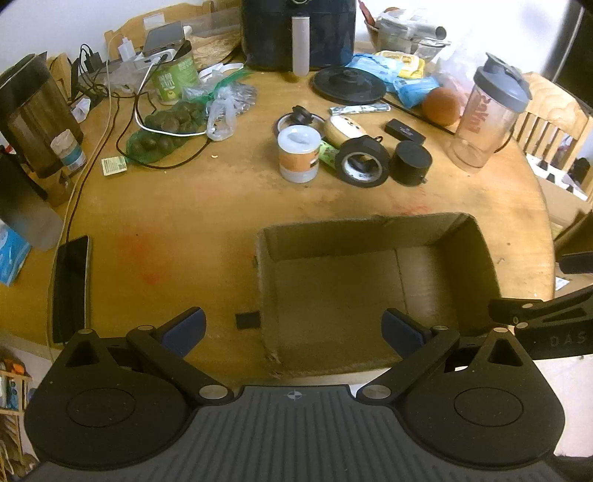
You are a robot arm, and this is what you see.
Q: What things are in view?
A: A wooden table holds an open cardboard box, rolls of tape, a phone, a shaker bottle, cables and bags, with black gripper parts in front.
Q: What's the front-to-back distance from the black puck-shaped cylinder at [410, 162] to the small black case at [404, 129], relative to the camera in centimetres?
A: 7.2 centimetres.
Q: Where along the depth axis is the phone at [70, 287], counting from the camera in centimetres?
A: 28.8 centimetres.
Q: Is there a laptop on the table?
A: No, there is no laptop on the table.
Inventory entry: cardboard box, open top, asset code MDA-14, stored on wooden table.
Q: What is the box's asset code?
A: MDA-14
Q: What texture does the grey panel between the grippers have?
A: It has a ribbed texture of parallel vertical lines.
